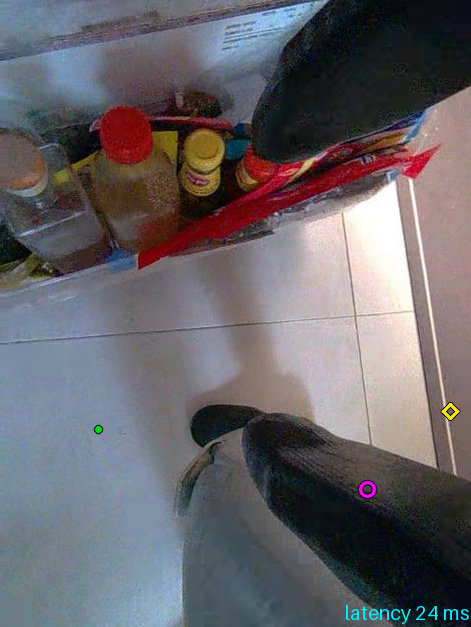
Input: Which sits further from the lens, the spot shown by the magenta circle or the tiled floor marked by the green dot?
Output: the tiled floor marked by the green dot
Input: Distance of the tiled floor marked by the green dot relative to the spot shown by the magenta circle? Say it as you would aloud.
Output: fifty-seven centimetres
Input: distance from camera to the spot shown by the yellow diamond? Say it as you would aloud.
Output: seventy-three centimetres
